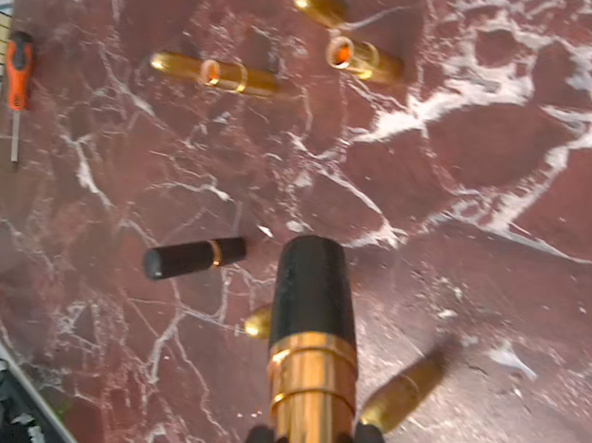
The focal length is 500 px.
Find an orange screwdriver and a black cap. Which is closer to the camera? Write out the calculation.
Orange screwdriver: pixel (20, 42), depth ≈ 56.5 cm
Black cap: pixel (300, 317), depth ≈ 10.8 cm
Depths: 10.8 < 56.5
Closer to the camera: black cap
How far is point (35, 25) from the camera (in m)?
0.579
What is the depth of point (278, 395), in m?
0.099
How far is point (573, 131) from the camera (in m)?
0.253
